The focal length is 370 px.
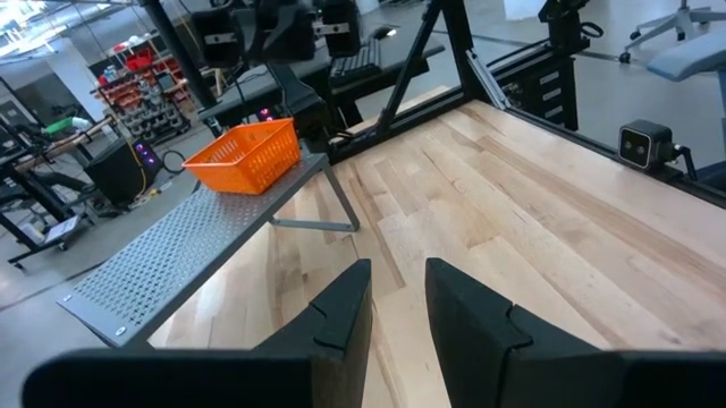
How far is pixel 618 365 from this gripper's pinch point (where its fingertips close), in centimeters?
7.4

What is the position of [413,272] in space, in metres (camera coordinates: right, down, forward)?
(0.058, 0.080, 0.453)

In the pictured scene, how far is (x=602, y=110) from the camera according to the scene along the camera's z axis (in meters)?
2.124

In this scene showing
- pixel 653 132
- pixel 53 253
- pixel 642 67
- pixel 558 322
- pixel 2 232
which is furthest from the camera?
pixel 2 232

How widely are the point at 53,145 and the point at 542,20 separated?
4.801 metres

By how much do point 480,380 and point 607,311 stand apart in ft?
1.066

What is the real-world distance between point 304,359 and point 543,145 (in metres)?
0.611

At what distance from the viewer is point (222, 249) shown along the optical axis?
1.267 feet

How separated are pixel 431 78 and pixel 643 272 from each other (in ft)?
2.548

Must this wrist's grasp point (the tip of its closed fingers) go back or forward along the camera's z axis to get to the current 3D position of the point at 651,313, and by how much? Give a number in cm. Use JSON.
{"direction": "forward", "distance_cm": 19.8}

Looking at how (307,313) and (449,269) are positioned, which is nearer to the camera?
(307,313)

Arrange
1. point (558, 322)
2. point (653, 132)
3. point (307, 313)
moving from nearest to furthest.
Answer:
point (307, 313)
point (558, 322)
point (653, 132)

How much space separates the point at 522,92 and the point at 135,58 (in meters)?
5.255

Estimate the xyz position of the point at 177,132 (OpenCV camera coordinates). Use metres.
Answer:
(-2.593, -1.039, 5.024)

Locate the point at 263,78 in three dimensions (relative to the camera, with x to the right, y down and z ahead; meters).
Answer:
(-0.330, -0.416, 1.182)

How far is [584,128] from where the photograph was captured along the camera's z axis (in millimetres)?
2048

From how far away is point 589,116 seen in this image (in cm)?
212.5

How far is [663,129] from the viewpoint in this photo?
1.336 feet

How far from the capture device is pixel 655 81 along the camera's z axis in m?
2.169

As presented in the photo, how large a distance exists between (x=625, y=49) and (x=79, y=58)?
18.651ft

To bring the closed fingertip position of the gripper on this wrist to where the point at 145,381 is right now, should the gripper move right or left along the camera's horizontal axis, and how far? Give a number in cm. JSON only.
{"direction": "left", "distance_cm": 3.2}

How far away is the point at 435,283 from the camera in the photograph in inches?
3.66

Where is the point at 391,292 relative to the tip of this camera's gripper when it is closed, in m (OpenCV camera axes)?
(0.021, 0.083, 0.330)

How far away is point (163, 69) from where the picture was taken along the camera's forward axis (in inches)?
186.98

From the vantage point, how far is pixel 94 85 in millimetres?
4584

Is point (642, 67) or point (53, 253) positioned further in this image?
point (53, 253)

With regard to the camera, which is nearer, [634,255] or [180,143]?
[634,255]
